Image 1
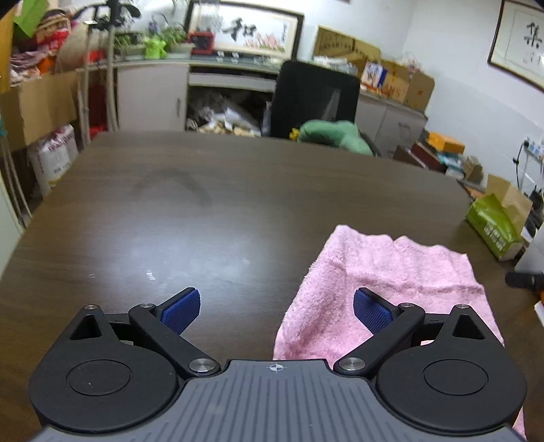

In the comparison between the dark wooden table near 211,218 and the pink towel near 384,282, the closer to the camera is the pink towel.
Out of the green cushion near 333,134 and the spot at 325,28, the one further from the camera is the spot at 325,28.
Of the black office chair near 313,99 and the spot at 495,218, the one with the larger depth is the black office chair near 313,99.
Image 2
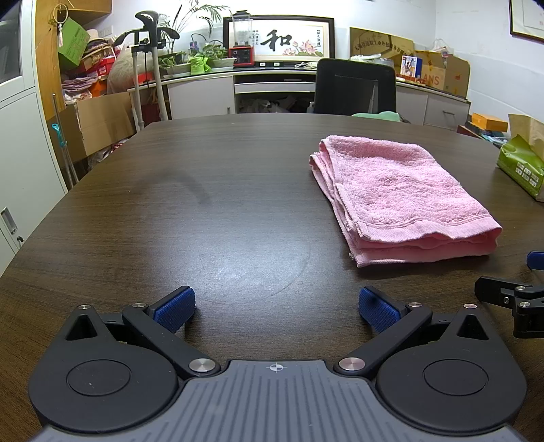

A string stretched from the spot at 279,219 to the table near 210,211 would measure 0.07m.
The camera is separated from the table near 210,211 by 0.23m.
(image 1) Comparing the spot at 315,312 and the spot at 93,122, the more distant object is the spot at 93,122.
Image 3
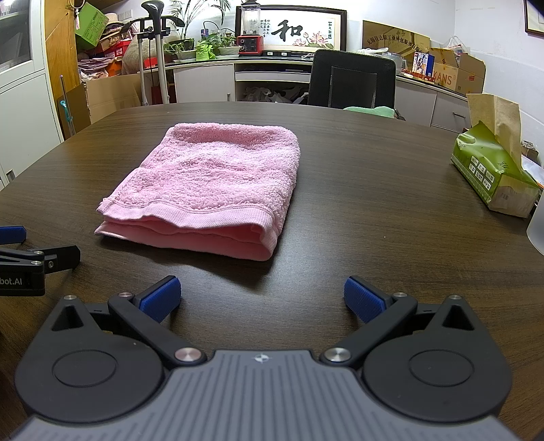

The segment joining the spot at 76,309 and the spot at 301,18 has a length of 2.13m.
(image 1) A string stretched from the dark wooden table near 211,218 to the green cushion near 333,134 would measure 1.02m.
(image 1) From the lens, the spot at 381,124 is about 1.54m away.
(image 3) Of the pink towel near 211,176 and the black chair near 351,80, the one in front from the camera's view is the pink towel.
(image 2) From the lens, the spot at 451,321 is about 0.07m away.
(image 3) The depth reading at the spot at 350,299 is 0.14m.
